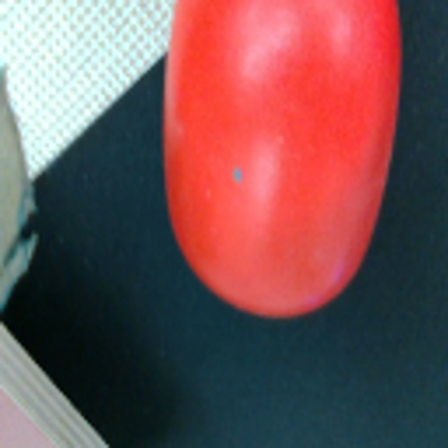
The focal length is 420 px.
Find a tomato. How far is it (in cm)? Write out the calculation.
Location: (281, 148)
Endpoints: (166, 159), (386, 159)
Apparent size = 386 - 166 = 220 px
Real size ≈ 4.7 cm
Distance from the camera = focal length × real size / apparent size = 420 × 4.7 / 220 = 9.0 cm
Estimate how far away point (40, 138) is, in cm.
12.4
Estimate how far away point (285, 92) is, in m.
0.08
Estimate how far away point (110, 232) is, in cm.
13.8
